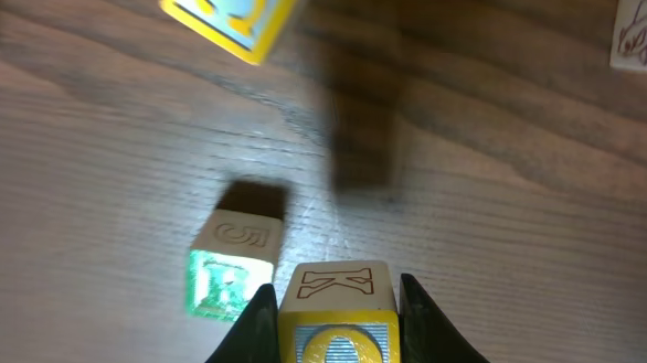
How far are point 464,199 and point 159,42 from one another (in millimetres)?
128

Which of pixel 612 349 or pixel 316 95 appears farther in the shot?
pixel 612 349

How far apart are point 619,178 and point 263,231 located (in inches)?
5.62

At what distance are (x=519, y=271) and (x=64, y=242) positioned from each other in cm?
20.1

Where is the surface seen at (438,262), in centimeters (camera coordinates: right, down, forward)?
(5.1, 3.5, 15.7)

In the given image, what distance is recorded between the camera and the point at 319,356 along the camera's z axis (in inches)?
3.18

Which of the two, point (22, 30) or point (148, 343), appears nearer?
point (22, 30)

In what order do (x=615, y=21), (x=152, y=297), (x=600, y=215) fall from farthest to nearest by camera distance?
1. (x=152, y=297)
2. (x=600, y=215)
3. (x=615, y=21)

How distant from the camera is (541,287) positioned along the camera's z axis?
16.1cm

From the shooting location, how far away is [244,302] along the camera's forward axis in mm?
129

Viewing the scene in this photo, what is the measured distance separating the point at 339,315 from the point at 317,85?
8.1 centimetres

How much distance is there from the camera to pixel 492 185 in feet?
0.466

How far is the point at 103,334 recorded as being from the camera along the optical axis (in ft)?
0.584

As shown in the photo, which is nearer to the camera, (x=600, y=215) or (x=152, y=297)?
(x=600, y=215)

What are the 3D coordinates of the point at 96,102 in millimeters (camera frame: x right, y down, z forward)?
(-84, -30, 133)

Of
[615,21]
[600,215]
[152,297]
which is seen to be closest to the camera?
[615,21]

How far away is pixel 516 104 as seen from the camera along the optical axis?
129 mm

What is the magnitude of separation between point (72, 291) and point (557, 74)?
224 mm

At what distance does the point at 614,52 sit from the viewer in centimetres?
12.0

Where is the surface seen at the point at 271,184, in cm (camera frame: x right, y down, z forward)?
(-2.1, 0.1, 14.4)

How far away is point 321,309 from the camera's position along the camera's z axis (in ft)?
0.267

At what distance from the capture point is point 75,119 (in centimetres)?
13.6
